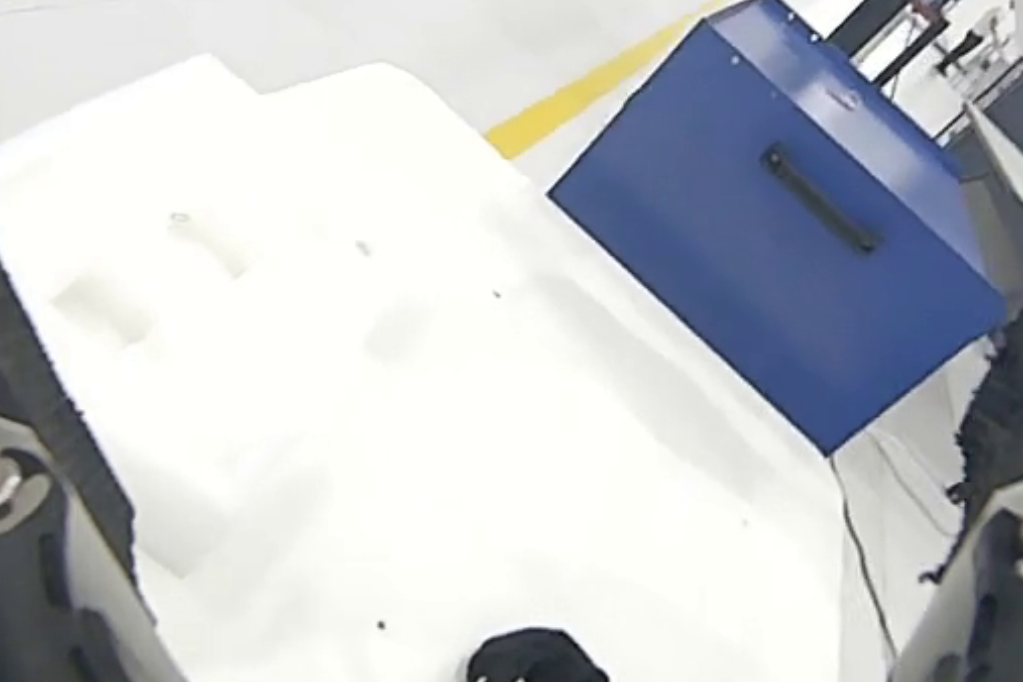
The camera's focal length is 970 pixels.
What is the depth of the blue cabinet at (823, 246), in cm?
93.9
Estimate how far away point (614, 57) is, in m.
3.67
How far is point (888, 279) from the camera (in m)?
0.92
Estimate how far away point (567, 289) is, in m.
0.83
